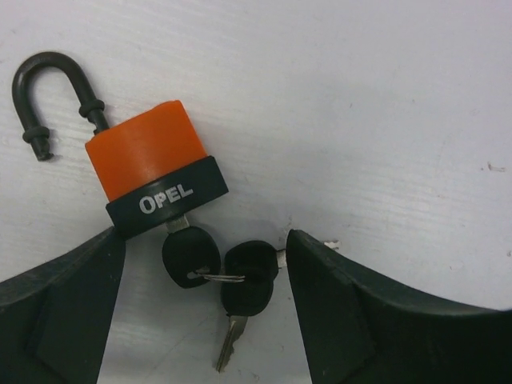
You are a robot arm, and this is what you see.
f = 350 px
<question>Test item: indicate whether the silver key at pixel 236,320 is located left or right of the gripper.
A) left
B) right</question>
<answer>B</answer>
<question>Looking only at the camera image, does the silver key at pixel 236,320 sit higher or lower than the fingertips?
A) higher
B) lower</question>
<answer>B</answer>
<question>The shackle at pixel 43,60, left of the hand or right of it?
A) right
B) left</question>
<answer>B</answer>
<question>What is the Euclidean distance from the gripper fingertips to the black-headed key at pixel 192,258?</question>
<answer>16 mm</answer>
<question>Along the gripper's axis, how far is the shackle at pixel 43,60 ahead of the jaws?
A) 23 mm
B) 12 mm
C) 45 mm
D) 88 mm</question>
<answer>C</answer>
